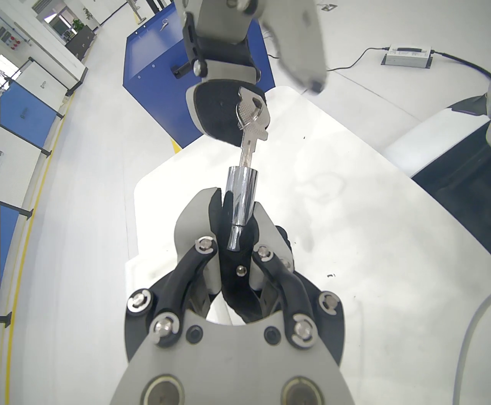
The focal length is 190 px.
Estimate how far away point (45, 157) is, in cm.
321.3
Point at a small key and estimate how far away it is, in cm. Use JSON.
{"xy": [253, 114], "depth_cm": 11.2}
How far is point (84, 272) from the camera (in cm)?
148.9
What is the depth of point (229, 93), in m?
0.114
